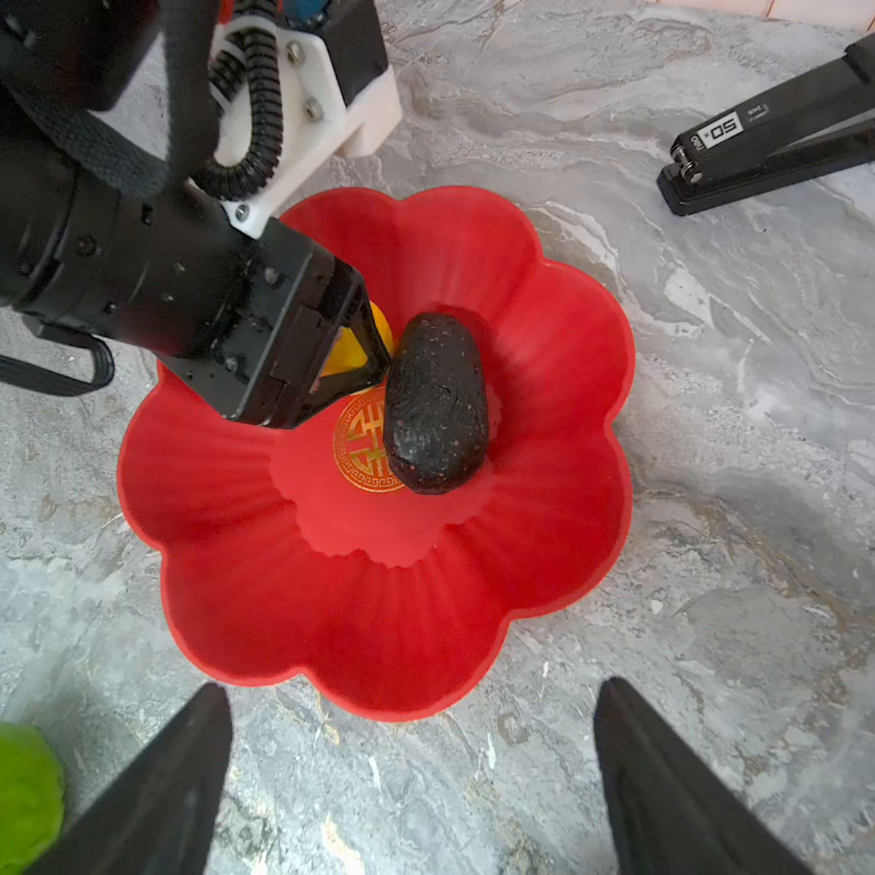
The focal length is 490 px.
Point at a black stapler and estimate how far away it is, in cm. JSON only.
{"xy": [856, 111], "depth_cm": 25.5}
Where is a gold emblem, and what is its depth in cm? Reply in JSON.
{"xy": [360, 457], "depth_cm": 27.9}
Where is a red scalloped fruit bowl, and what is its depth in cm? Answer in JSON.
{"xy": [355, 581], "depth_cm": 24.9}
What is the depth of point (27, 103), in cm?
11.3
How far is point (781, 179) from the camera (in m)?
0.283
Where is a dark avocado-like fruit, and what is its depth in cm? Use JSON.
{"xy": [437, 405], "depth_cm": 22.3}
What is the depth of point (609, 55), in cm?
34.7
